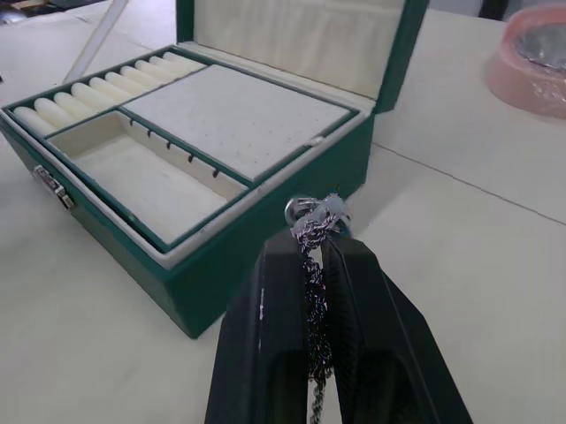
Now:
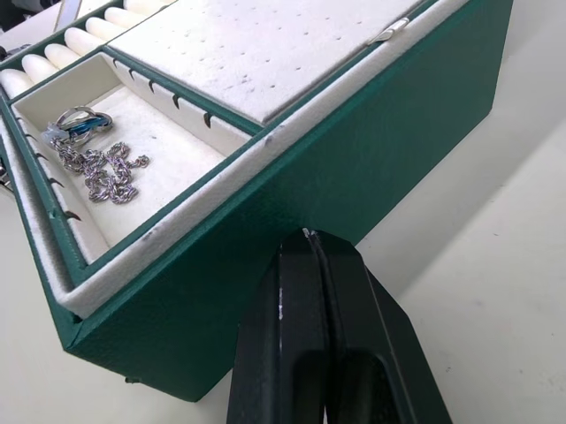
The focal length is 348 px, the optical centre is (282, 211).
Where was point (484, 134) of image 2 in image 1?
hidden
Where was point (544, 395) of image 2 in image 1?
out of view
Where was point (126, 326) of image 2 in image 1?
on the gripper
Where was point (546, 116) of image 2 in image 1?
hidden
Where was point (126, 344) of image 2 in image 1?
on the gripper
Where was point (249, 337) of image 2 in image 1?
on the gripper
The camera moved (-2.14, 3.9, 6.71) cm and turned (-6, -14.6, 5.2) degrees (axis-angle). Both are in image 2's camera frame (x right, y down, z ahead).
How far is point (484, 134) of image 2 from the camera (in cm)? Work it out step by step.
Same point in image 1: hidden, so can't triangulate
Depth ≈ 14.5 cm
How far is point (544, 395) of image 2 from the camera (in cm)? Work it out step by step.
Same point in image 1: out of view, so can't triangulate
Depth ≈ 8.8 cm
